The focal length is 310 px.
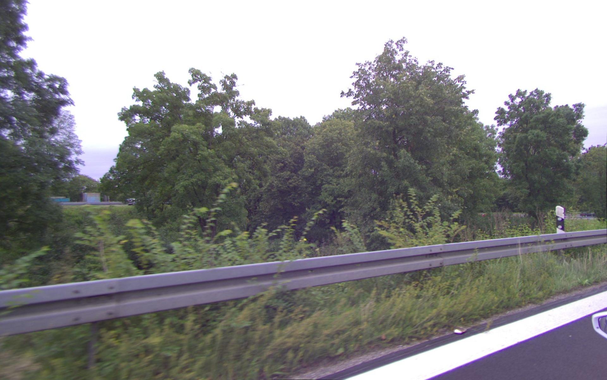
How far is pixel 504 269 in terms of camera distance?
4955mm

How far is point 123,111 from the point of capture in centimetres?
1894

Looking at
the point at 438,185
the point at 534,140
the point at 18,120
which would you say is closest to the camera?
the point at 438,185

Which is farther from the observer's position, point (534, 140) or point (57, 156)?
point (534, 140)

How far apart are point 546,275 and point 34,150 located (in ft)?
56.3

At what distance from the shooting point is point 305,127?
44875 mm

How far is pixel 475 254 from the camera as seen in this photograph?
15.9 feet

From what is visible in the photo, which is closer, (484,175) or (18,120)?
(18,120)

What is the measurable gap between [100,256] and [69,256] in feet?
7.42

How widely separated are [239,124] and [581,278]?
55.1 feet

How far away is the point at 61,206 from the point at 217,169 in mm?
6868

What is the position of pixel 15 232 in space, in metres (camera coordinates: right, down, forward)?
(-13.68, 1.83, 14.64)

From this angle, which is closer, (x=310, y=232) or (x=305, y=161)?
(x=305, y=161)

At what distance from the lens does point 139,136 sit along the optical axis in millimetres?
17061

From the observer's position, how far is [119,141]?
656 inches

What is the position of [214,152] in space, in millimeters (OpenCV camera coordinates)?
(-4865, -2049, 16598)

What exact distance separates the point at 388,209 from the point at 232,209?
9609 mm

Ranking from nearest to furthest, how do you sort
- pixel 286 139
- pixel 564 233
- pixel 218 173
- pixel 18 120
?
pixel 564 233
pixel 18 120
pixel 218 173
pixel 286 139

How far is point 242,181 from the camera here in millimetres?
22031

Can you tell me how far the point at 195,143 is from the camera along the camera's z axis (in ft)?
53.9

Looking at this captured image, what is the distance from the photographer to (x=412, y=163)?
9.93m

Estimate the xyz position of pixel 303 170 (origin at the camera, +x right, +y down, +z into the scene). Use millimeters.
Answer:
(-211, -2245, 33554)

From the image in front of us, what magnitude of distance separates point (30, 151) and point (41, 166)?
28.4 inches
